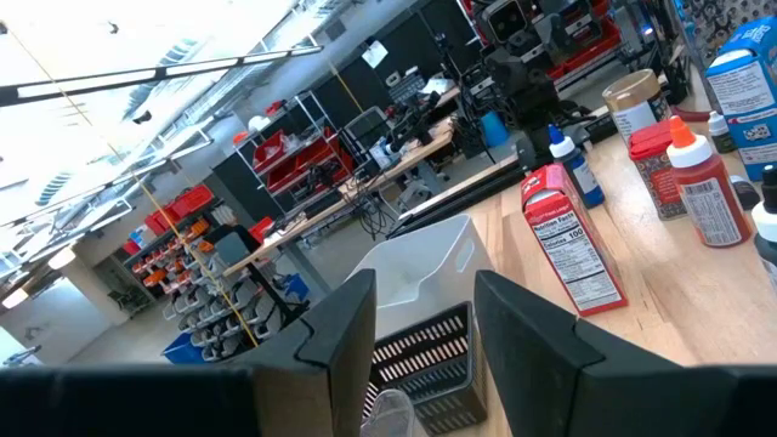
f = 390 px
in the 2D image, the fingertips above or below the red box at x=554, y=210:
below
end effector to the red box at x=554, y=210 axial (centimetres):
20.5
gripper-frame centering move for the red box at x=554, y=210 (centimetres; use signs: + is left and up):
(-12.0, -4.4)
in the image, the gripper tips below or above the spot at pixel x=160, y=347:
above
